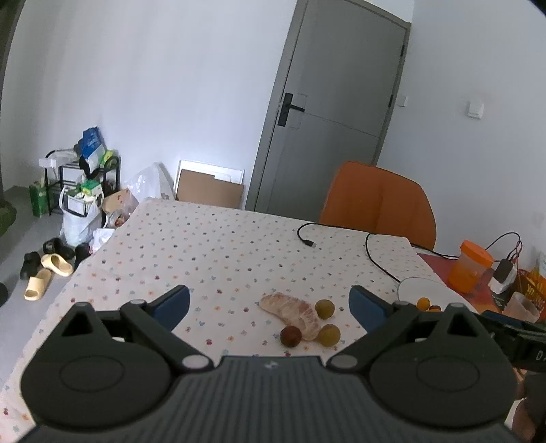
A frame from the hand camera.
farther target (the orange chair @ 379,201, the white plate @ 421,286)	the orange chair
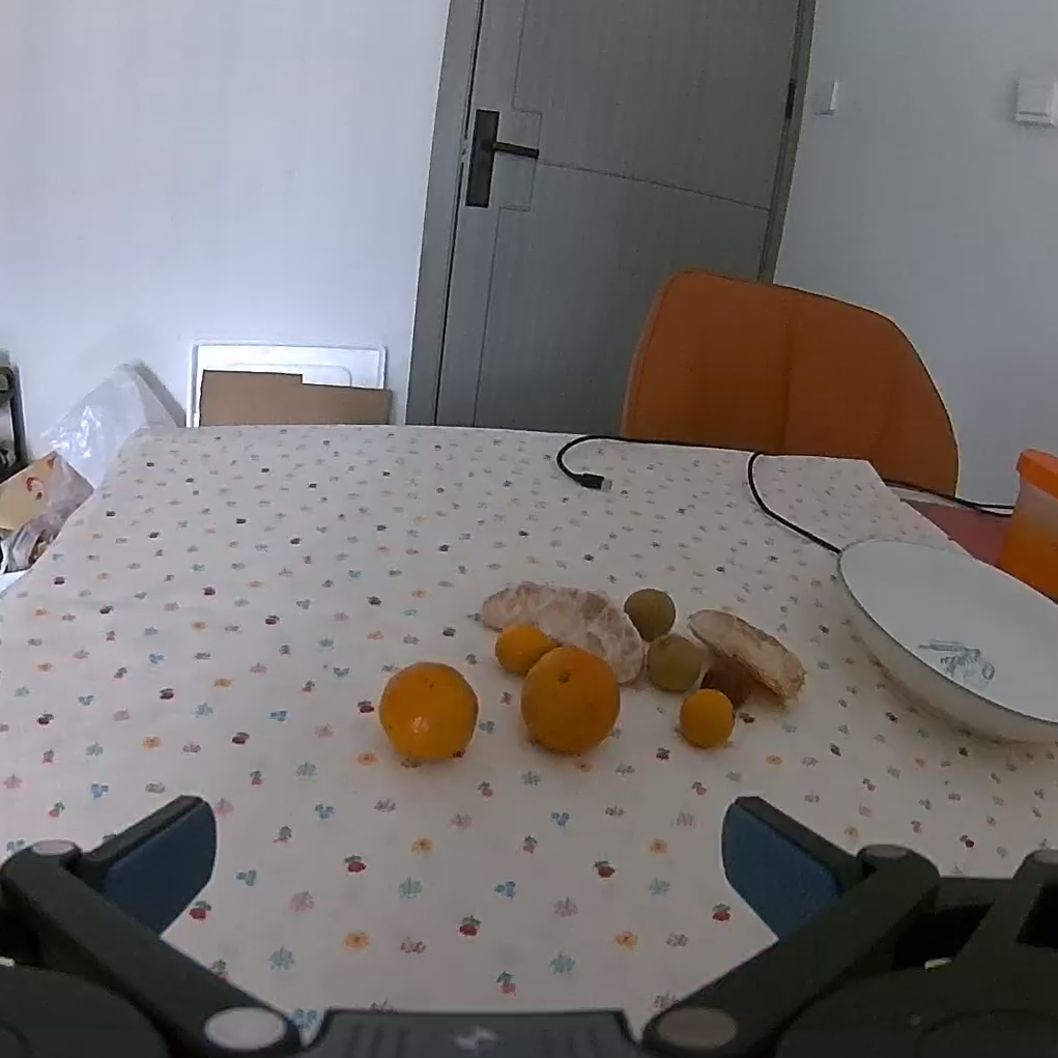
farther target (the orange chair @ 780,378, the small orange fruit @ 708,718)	the orange chair
